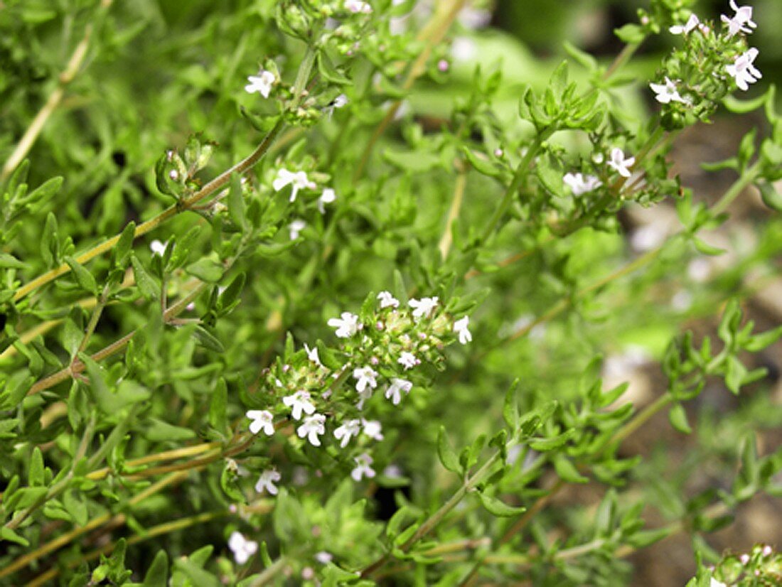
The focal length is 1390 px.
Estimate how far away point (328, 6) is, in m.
0.220
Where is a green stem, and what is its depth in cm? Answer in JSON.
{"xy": [189, 200], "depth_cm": 22.9}
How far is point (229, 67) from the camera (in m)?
0.301
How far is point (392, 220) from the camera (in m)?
0.287
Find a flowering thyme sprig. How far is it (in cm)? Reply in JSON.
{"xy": [354, 377], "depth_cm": 22.8}
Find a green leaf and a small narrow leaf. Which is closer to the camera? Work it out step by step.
Green leaf: at (413, 160), depth ≈ 28.7 cm
Small narrow leaf: at (237, 202), depth ≈ 21.9 cm
Comparison: 21.9 < 28.7
Closer to the camera: small narrow leaf
